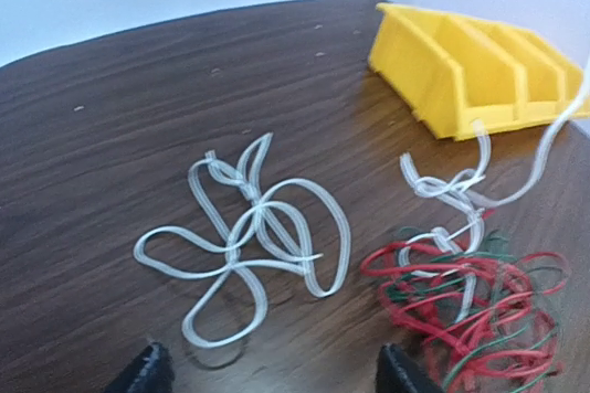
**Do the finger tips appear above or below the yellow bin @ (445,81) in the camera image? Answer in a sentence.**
The finger tips appear below the yellow bin @ (445,81) in the camera image.

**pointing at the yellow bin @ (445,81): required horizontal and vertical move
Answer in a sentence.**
The horizontal and vertical correction to target the yellow bin @ (445,81) is 16.3 cm right and 3.5 cm up.

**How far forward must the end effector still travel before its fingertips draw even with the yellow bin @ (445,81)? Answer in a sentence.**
To be level with the yellow bin @ (445,81), the gripper must still advance 26.5 cm.

